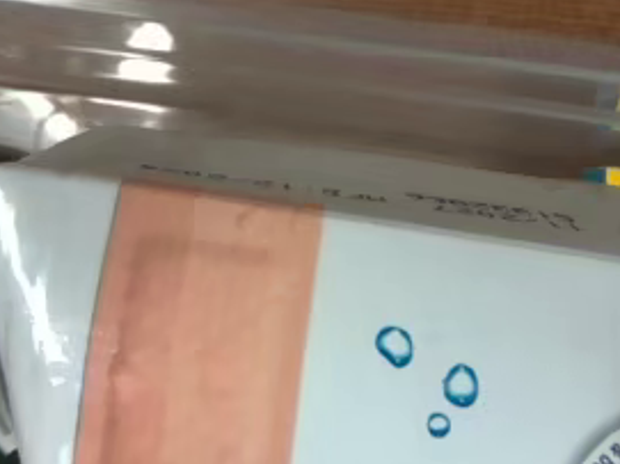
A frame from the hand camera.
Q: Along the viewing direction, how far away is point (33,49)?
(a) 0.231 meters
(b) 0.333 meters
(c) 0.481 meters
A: (a)
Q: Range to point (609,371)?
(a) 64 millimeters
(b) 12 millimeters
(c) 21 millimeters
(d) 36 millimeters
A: (a)
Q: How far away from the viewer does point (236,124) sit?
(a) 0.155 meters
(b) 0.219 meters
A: (b)
